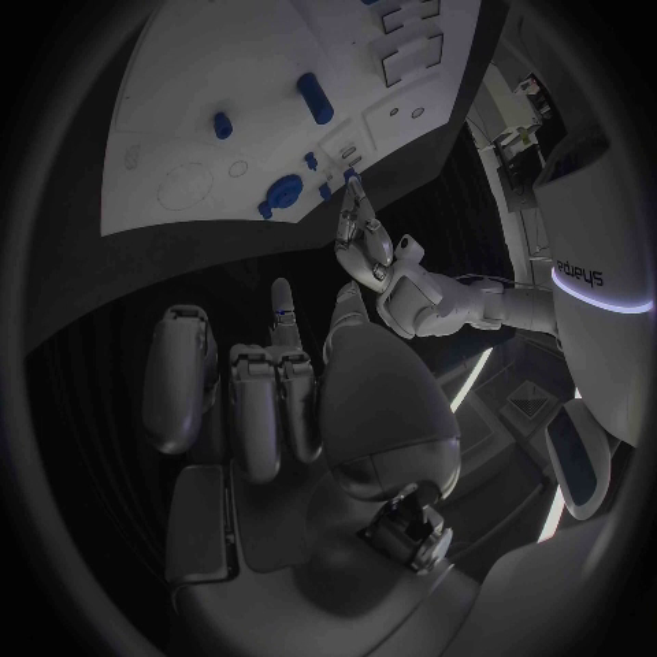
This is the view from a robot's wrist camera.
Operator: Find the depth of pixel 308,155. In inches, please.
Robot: 8.3
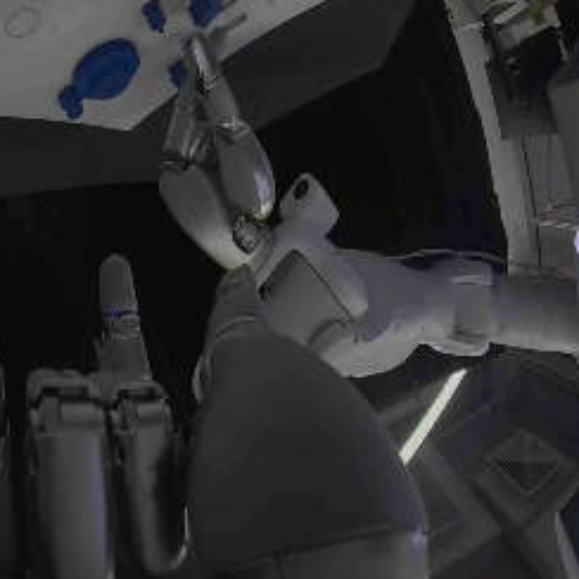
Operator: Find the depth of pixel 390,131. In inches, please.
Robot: 58.9
